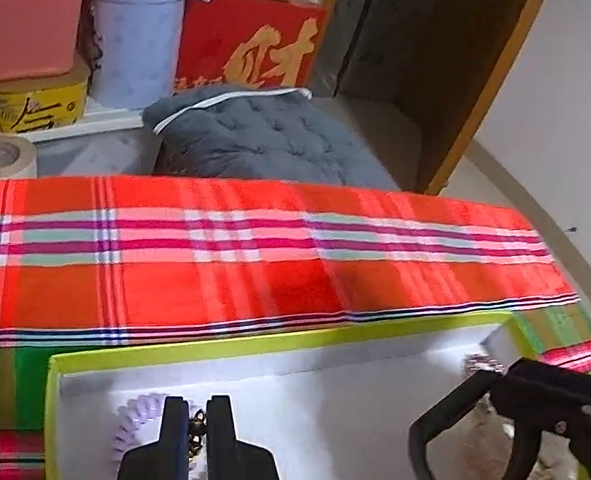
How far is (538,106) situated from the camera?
166.7cm

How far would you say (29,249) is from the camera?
0.22 m

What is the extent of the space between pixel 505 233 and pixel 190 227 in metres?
0.32

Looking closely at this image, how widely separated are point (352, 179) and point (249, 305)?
1.865 feet

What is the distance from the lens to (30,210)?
239 millimetres

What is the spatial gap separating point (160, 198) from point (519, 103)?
190.7 cm

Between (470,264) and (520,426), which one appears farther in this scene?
(470,264)

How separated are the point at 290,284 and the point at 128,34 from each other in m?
0.72

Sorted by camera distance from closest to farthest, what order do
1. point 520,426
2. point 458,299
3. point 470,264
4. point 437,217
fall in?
point 520,426 < point 458,299 < point 470,264 < point 437,217

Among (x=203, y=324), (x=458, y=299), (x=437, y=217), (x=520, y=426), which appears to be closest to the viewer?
(x=520, y=426)

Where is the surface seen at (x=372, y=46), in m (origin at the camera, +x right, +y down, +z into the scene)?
(0.362, -0.833, 1.803)

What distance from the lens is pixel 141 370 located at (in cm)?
17.6

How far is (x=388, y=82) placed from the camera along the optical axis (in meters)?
2.01

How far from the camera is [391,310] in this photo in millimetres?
288

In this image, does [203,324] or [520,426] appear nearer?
[520,426]

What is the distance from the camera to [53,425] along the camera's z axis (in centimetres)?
13.8

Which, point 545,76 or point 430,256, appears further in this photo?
point 545,76

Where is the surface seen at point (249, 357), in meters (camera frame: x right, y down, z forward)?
(-0.020, 0.053, 0.200)

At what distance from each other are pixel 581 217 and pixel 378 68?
1079mm

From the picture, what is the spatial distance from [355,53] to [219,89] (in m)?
1.11

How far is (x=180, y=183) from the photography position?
0.983ft

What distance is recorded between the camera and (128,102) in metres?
0.86

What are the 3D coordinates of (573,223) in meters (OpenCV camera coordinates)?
(1.178, -0.102, 1.625)
